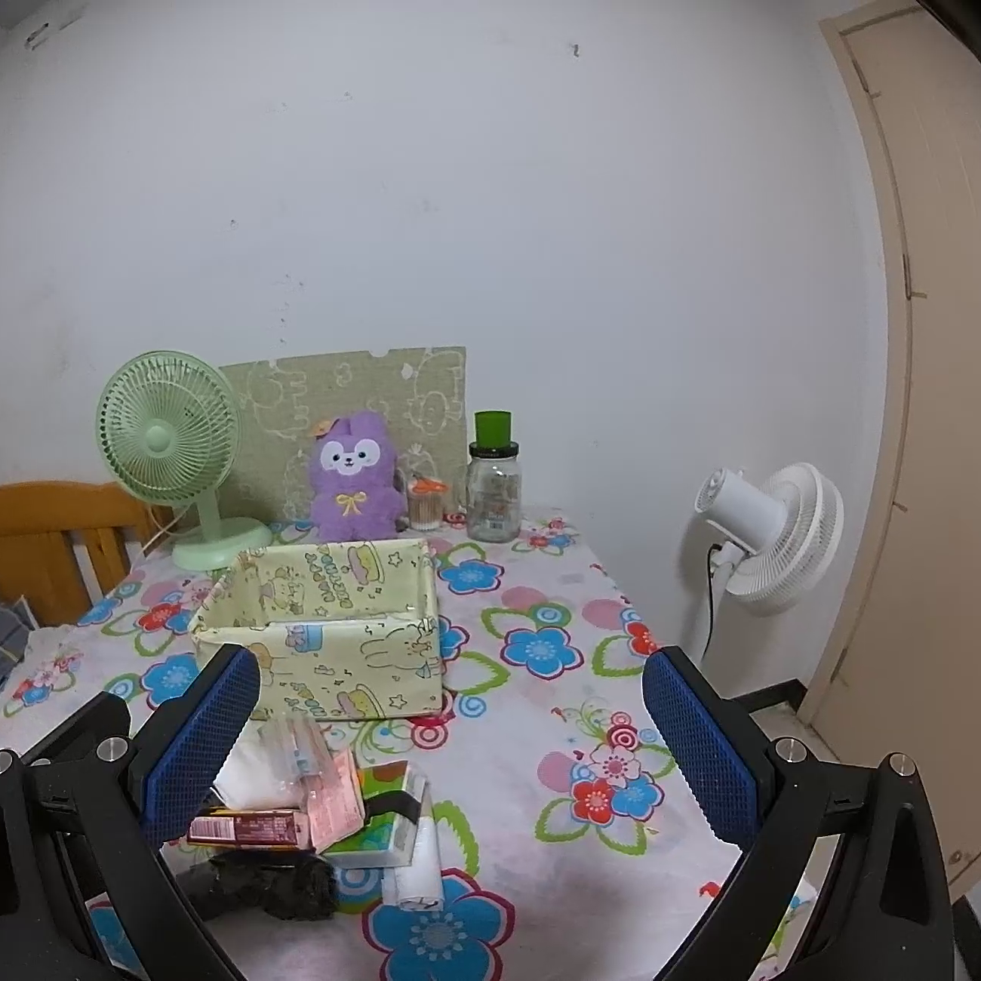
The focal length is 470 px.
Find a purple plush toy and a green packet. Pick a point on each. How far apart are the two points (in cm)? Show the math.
Purple plush toy: at (355, 505), depth ~ 66.4 cm
Green packet: at (392, 788), depth ~ 25.5 cm
Gap across the image ~ 21.2 cm
Depth gap = 66.4 - 25.5 = 40.9 cm
Total distance = sqrt(gap across the image**2 + depth gap**2) = sqrt(21.2**2 + 40.9**2) = 46.1 cm
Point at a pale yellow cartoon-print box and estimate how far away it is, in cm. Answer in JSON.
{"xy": [330, 594], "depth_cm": 47.0}
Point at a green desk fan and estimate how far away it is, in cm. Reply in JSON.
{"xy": [166, 410], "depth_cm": 50.5}
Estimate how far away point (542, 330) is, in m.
0.726
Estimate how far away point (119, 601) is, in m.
0.533
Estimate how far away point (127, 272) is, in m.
0.613
